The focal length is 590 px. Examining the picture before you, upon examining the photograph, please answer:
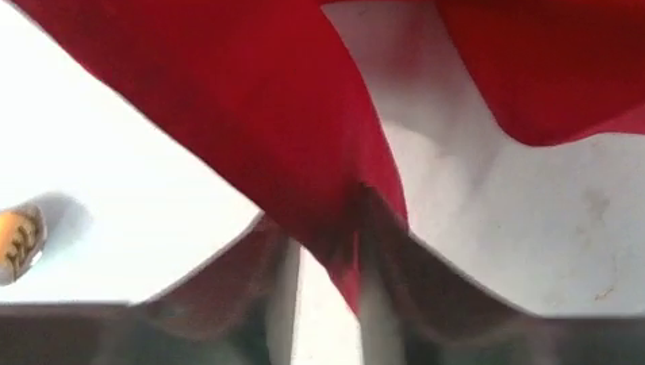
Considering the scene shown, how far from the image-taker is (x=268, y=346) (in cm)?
6.4

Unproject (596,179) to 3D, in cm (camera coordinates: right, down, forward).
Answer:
(10.9, -0.1, 22.8)

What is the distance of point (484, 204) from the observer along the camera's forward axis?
24.0 cm

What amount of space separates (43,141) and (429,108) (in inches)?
8.42

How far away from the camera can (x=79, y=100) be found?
326 mm

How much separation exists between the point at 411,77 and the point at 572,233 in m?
0.096

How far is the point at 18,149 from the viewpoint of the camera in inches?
13.00

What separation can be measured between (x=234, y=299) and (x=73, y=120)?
276 mm

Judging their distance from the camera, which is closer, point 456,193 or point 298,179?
point 298,179

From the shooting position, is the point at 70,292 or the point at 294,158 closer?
the point at 294,158

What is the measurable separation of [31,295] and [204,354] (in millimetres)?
295

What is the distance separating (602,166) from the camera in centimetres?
22.9

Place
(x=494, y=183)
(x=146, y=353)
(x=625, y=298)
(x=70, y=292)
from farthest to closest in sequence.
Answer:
1. (x=70, y=292)
2. (x=494, y=183)
3. (x=625, y=298)
4. (x=146, y=353)

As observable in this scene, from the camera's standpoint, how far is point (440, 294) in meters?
0.085

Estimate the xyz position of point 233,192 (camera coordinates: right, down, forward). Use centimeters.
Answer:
(-4.2, 0.4, 27.9)

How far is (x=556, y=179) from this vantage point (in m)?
0.233

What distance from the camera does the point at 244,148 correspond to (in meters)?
0.101
